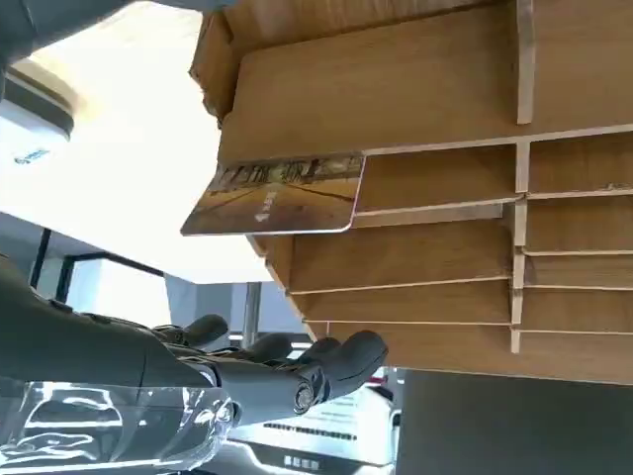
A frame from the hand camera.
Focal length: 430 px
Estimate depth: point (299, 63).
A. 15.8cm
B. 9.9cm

A

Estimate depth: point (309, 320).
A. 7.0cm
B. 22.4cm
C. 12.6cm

B

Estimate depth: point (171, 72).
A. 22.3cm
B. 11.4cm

A

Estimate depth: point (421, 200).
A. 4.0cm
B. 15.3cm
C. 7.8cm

B

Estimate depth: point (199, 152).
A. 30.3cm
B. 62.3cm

A

